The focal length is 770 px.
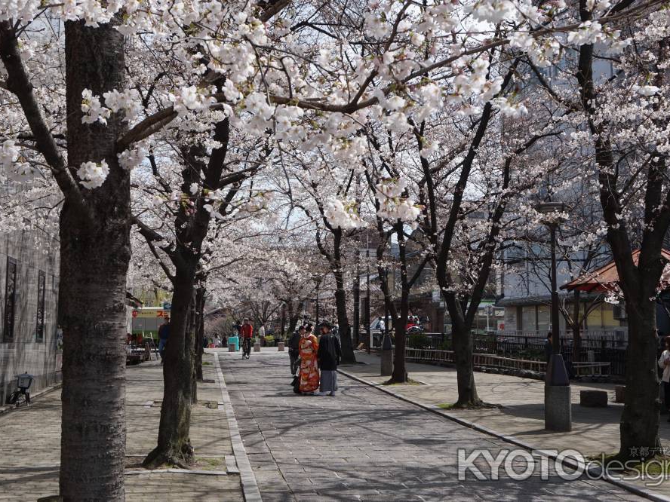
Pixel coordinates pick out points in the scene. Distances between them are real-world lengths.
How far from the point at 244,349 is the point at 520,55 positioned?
35.3 metres

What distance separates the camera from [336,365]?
20424 mm

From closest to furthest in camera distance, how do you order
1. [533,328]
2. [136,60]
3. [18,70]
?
[18,70] → [136,60] → [533,328]

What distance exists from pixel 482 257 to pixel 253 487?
36.8ft

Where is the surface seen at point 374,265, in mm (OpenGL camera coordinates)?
(1667, -620, -32397)

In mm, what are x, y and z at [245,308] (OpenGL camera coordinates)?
(-8945, -5772, -76775)

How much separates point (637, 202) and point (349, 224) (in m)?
14.1

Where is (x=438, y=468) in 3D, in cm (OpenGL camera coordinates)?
(138, -290, -1024)

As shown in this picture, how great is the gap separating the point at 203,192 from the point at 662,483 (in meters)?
6.91

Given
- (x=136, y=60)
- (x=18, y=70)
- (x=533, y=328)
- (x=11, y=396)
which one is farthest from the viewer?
(x=533, y=328)

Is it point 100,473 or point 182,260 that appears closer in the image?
point 100,473

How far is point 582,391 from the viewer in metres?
17.8

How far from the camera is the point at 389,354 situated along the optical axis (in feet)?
86.3

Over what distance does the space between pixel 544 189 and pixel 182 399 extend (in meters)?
31.9

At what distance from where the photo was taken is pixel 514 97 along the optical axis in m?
5.59

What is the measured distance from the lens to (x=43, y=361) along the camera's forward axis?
21078mm

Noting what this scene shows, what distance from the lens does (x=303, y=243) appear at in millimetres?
43732

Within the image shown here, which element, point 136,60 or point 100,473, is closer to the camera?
point 100,473

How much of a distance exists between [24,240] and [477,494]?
14291mm

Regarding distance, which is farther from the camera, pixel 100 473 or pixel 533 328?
pixel 533 328

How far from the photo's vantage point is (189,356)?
473 inches

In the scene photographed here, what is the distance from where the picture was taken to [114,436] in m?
5.26

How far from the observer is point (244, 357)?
3973 centimetres
